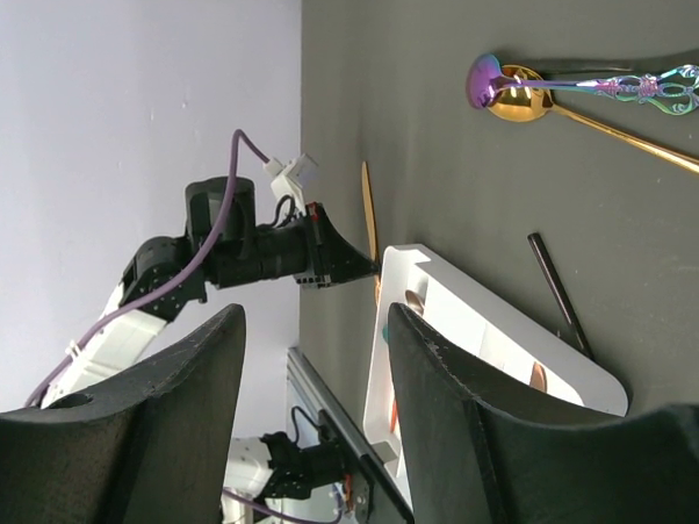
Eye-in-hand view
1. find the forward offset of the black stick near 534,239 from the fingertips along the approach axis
Approximately 0.144 meters.
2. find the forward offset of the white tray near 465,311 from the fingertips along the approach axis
Approximately 0.130 meters.
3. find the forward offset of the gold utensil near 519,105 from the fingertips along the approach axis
Approximately 0.219 meters.
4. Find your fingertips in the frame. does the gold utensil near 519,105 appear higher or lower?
Higher.
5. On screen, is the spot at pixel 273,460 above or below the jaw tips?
Below.
